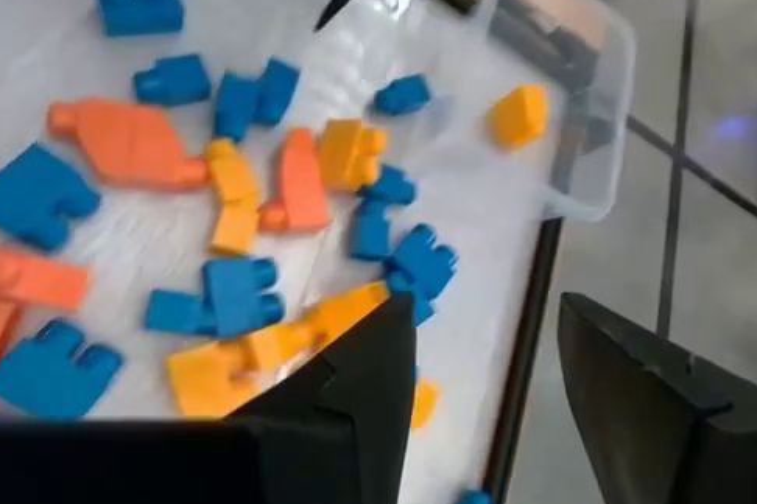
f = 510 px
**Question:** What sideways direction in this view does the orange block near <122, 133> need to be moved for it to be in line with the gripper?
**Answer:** Right.

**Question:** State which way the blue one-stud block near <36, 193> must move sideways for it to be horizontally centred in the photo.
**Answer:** Right.

